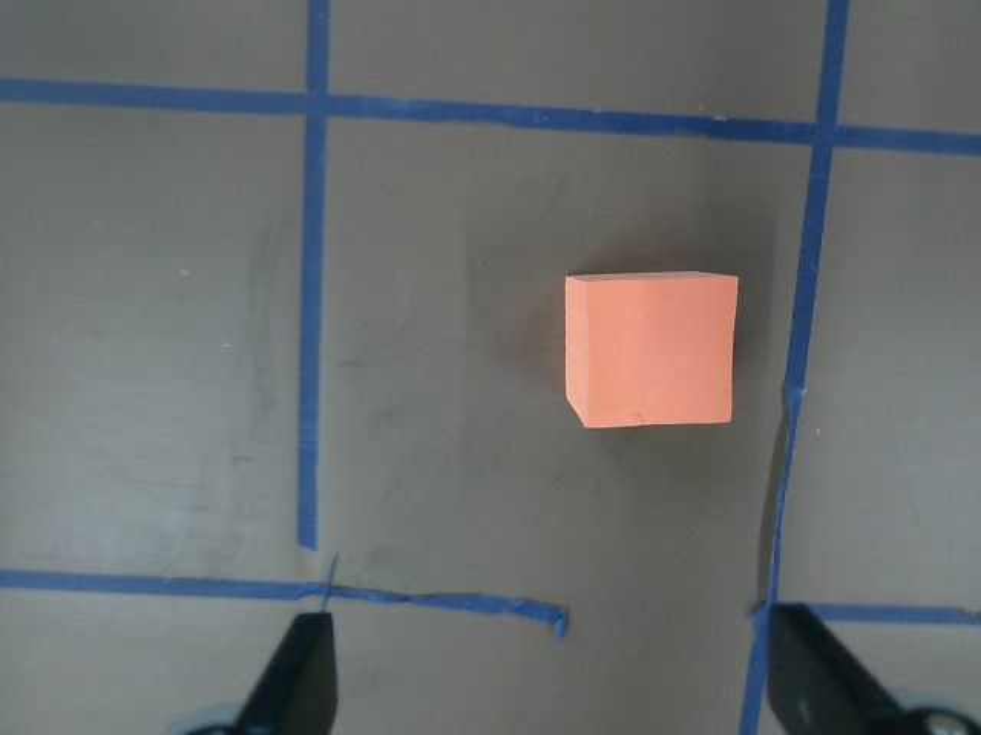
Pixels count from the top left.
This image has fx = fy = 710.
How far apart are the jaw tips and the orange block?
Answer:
Approx. 15.3 cm
